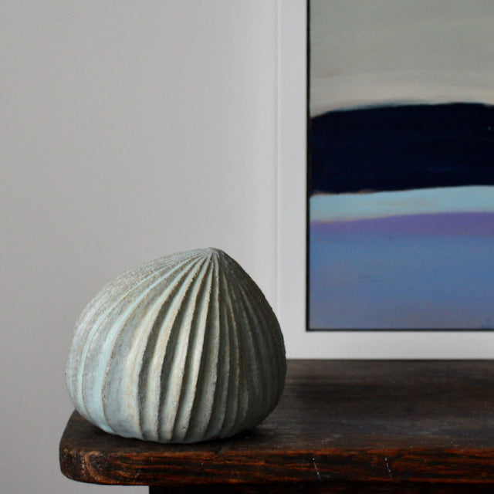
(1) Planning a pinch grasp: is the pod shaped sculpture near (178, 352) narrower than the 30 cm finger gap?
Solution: Yep
